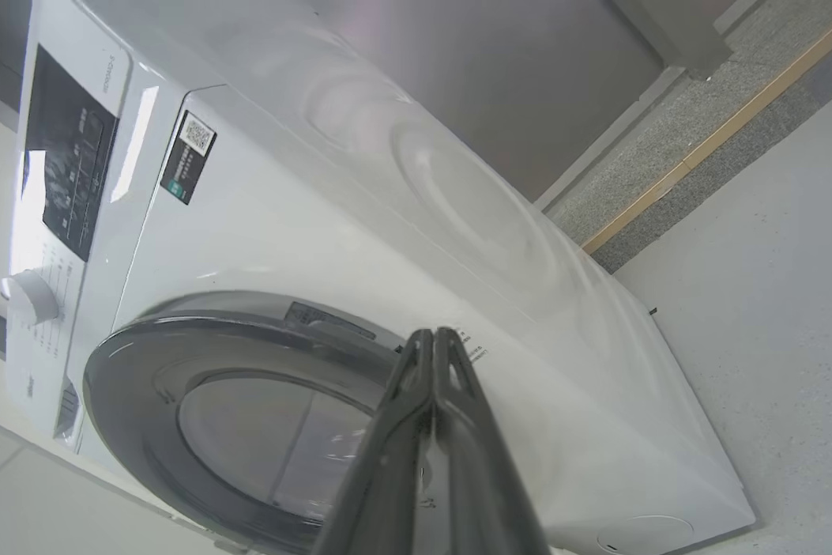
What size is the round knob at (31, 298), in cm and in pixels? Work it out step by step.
Real size ≈ 4.9 cm
Edge pixels: (22, 271), (39, 322)
Size in the image = √((39 − 22)² + (322 − 271)²) = 54 px
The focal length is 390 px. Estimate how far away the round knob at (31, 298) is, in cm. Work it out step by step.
Depth = focal length × real size / size in the image = 390 × 4.9 / 54 = 35.4 cm
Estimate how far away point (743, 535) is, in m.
0.454
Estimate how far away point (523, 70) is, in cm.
102.9
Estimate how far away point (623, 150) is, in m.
1.083
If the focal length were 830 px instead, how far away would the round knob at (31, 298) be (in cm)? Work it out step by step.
Depth = focal length × real size / size in the image = 830 × 4.9 / 54 = 75.3 cm
